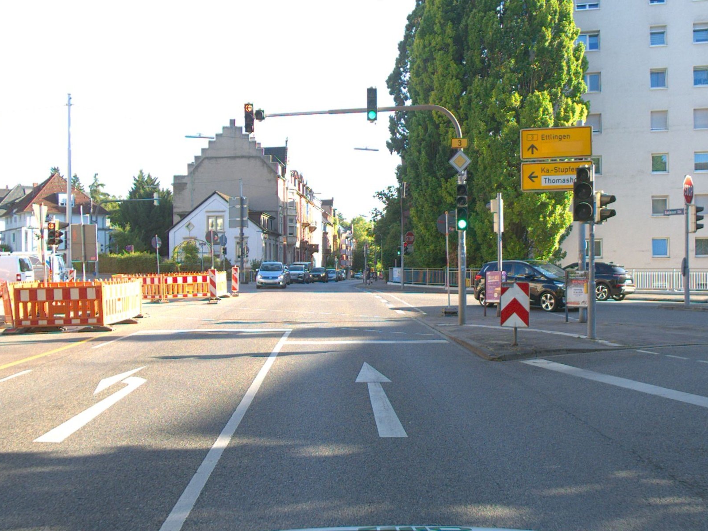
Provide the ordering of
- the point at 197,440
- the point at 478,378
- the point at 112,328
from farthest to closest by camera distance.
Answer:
the point at 112,328 > the point at 478,378 > the point at 197,440

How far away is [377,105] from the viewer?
18.8m

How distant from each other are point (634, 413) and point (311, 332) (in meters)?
9.92

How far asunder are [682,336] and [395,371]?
302 inches

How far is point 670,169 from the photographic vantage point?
47941mm

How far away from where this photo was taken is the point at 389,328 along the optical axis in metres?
17.7

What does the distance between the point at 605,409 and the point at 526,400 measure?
91 cm

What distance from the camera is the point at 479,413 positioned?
25.0 feet

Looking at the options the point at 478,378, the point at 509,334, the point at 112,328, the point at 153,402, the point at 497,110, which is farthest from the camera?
the point at 497,110

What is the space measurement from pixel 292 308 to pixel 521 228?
79.2 feet

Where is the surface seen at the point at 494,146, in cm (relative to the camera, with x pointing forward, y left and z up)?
(4181, -826, 668)

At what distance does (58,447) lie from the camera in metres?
6.32

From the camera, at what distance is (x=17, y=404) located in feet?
27.3

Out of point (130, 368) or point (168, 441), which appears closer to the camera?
point (168, 441)

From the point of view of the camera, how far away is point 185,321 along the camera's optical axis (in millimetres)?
19985

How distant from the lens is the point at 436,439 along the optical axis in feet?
21.3

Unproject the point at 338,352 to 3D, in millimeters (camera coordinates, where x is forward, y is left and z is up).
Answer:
(12889, 284, -1486)

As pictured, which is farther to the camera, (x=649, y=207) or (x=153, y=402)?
(x=649, y=207)

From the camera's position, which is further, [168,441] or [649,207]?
[649,207]

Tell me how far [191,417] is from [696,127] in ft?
159

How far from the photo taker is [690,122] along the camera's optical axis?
47.6 m

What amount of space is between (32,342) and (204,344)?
411cm

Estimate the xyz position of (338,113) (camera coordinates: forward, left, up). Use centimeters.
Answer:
(1977, 42, 401)
